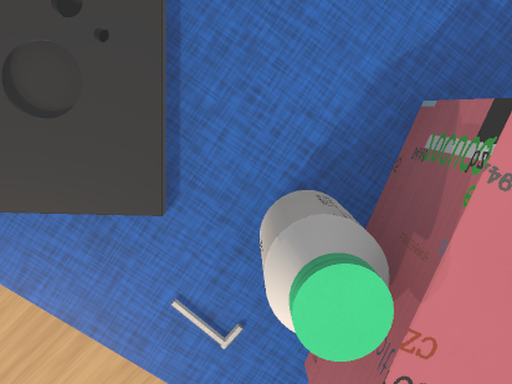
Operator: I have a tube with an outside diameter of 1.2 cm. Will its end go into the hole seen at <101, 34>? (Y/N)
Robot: N
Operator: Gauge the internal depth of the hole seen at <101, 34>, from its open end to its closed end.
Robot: 0.9 cm
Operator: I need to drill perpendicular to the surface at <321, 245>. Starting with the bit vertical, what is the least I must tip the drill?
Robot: 68 degrees
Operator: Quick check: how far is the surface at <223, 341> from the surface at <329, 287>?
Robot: 12.3 cm
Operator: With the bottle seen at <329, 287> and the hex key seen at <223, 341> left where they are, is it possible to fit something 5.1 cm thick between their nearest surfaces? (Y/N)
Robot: N
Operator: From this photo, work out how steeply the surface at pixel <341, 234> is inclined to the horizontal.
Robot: 68 degrees
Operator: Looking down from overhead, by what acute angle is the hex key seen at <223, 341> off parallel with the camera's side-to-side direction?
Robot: 42 degrees
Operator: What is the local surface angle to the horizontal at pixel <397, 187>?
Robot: 90 degrees
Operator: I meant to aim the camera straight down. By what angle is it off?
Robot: 8 degrees
